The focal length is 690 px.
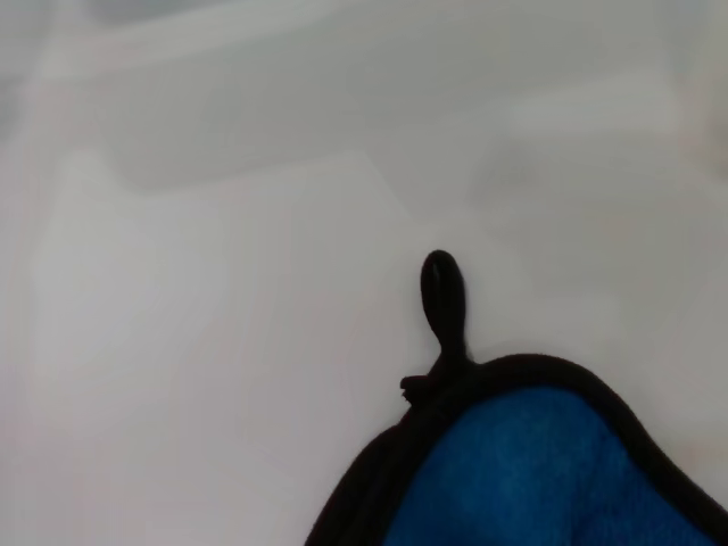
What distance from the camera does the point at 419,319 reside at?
20.5cm

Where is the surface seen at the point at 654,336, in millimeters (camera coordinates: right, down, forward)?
(80, 17, 195)

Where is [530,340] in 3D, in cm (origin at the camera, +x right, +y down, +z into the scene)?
(4.6, 1.9, 19.8)

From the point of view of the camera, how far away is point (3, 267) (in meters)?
0.229

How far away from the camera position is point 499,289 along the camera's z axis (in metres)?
0.207

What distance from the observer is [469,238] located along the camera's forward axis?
0.216 metres

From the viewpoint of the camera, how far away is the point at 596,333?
197mm

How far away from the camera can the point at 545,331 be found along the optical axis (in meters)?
0.199

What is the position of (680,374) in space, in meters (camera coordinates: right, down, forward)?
(0.084, 0.027, 0.190)

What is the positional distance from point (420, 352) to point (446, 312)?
14mm

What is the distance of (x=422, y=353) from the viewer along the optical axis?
0.656 ft

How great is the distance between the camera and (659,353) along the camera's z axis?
0.633 feet

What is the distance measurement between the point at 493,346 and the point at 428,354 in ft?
0.061

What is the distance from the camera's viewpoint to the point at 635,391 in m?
0.188
